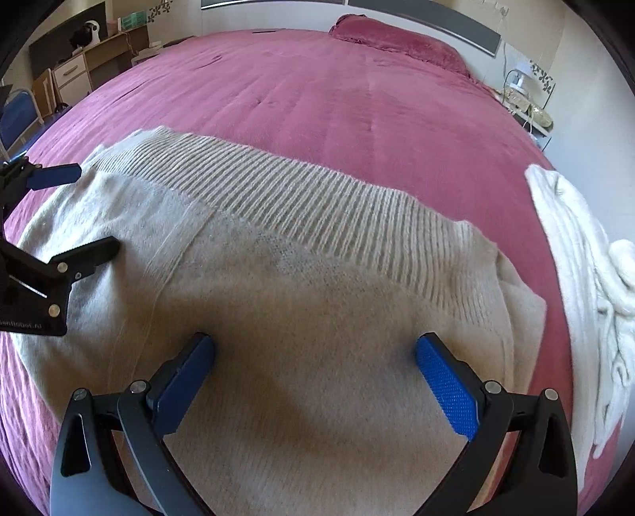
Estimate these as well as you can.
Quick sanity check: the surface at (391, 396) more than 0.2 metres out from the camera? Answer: No
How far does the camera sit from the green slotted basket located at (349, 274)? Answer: I can't find the green slotted basket in this picture.
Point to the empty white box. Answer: I can't find the empty white box in this picture.
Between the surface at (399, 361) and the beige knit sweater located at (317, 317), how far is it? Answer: Approx. 0.046 metres
